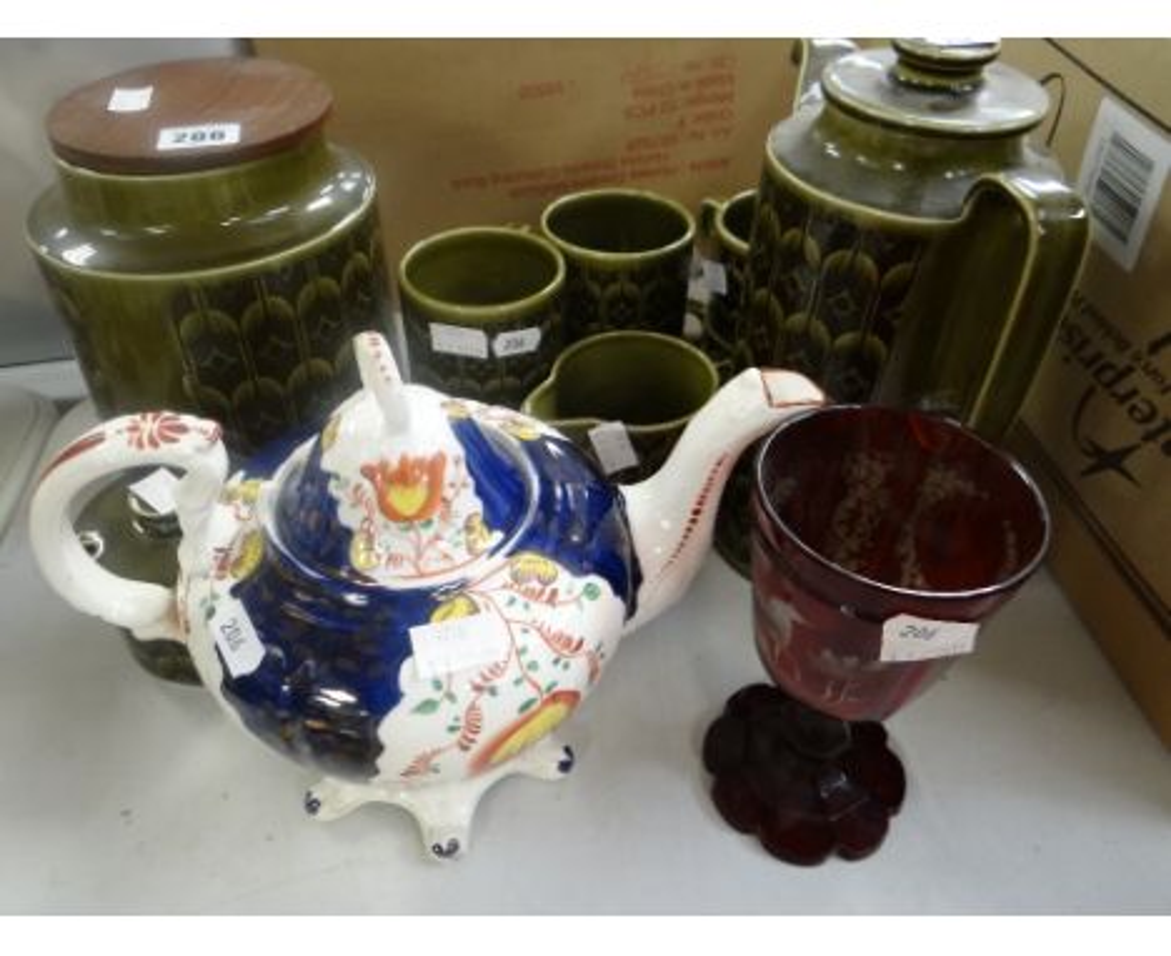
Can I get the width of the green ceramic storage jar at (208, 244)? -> 14.3 cm.
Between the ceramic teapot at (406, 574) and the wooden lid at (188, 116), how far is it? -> 19.7 cm.
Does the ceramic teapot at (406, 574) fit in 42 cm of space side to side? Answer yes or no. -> Yes.
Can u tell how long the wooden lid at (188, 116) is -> 10.5 cm.
